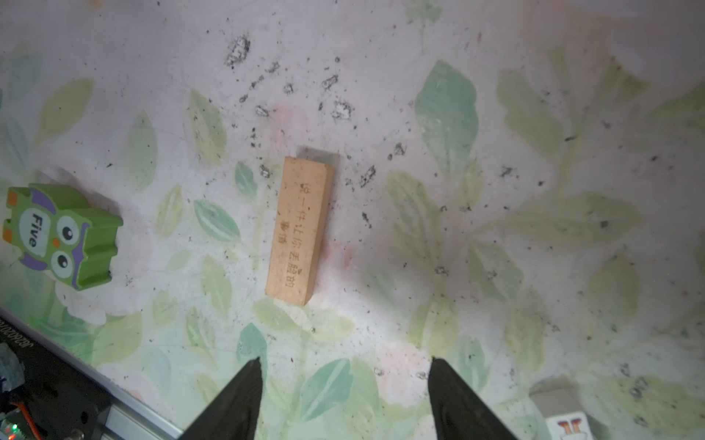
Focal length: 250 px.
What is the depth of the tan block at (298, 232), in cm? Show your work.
Physical span ≈ 7.5 cm
Endpoints: (288, 302), (310, 160)
Apparent span = √((310 - 288)² + (302 - 160)²) = 144 px
Depth = focal length · physical span / apparent span = 250 · 7.5 / 144 = 13.0 cm
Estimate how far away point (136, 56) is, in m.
0.15
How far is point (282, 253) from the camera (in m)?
0.14
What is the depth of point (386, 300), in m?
0.15
